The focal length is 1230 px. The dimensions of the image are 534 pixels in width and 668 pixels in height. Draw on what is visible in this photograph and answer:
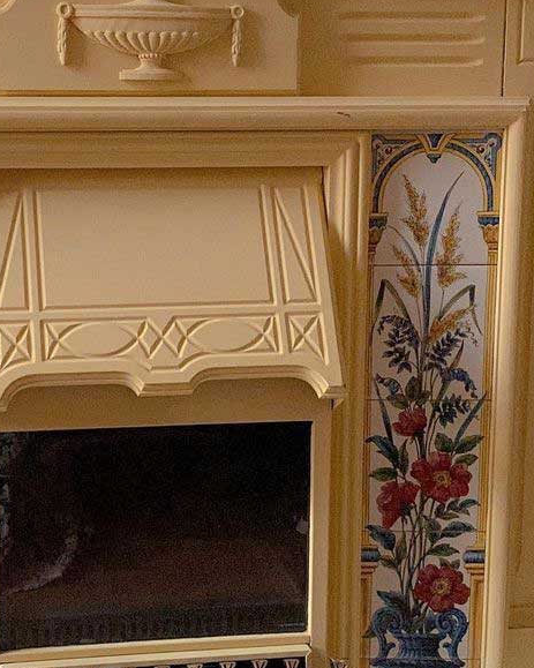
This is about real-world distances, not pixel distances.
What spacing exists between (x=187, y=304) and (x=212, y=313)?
4 centimetres

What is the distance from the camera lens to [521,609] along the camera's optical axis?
7.41 feet

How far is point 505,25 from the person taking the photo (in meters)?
2.07

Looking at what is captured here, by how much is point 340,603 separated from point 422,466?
27 centimetres

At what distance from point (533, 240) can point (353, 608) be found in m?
0.70

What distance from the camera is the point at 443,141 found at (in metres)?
2.05

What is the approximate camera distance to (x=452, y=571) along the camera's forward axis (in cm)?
218

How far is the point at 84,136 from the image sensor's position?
74.3 inches

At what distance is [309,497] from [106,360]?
1.47 feet

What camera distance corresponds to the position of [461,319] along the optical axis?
2118 mm

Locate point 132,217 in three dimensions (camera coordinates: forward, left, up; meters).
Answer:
(1.92, 0.21, 0.18)

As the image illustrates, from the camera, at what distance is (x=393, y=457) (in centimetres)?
213

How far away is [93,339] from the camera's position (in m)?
1.85

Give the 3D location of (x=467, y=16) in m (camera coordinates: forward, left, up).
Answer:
(2.05, -0.32, 0.52)

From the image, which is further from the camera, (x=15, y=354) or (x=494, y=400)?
(x=494, y=400)

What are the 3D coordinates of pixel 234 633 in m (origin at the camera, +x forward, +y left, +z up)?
(2.06, 0.06, -0.50)

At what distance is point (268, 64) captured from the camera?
1950 millimetres

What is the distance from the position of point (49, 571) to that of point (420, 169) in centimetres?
90

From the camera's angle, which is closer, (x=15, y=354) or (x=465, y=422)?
(x=15, y=354)

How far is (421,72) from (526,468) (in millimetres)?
716

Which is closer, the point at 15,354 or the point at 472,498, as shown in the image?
the point at 15,354
